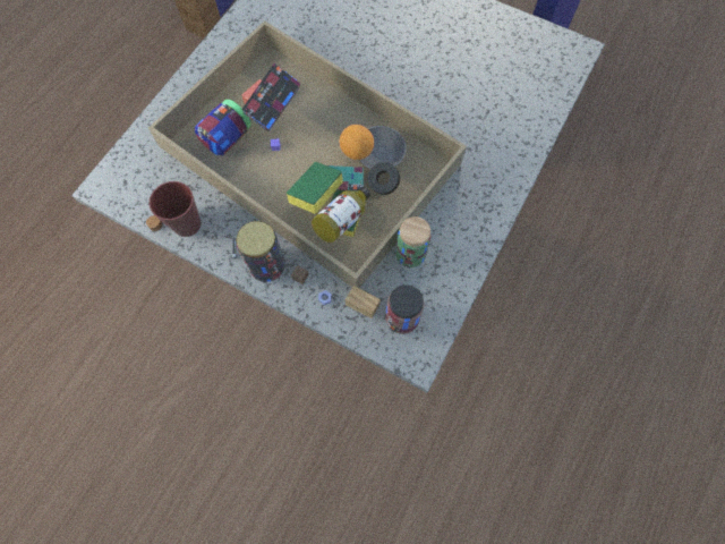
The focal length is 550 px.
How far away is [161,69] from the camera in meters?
2.585

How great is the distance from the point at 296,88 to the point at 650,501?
1.778 m

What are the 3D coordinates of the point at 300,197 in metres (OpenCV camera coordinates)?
(-0.130, -0.157, 1.173)

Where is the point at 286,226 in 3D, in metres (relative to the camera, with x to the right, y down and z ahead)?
(-0.161, -0.097, 1.168)

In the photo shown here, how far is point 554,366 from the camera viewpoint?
6.796 feet

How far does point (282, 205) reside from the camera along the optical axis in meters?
1.267

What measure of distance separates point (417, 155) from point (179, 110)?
1.864 ft

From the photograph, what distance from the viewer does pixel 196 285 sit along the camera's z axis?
2.196 m

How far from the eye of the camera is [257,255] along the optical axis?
107.0 cm

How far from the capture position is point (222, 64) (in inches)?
52.27

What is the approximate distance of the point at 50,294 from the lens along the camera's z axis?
2184 millimetres

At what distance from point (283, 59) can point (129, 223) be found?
1.861 feet

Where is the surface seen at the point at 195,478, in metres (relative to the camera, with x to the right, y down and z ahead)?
(-0.582, 0.720, 1.934)

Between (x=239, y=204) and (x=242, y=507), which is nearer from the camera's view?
(x=239, y=204)

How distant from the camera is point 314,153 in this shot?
131.7 centimetres

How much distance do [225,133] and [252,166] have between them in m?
0.096

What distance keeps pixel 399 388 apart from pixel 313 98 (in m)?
1.119

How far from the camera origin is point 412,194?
50.23 inches

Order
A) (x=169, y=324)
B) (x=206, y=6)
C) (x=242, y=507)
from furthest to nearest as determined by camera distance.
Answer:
1. (x=206, y=6)
2. (x=169, y=324)
3. (x=242, y=507)

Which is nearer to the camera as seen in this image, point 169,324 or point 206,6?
point 169,324

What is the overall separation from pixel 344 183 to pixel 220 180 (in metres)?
0.273

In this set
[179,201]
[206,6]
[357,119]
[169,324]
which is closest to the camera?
[179,201]
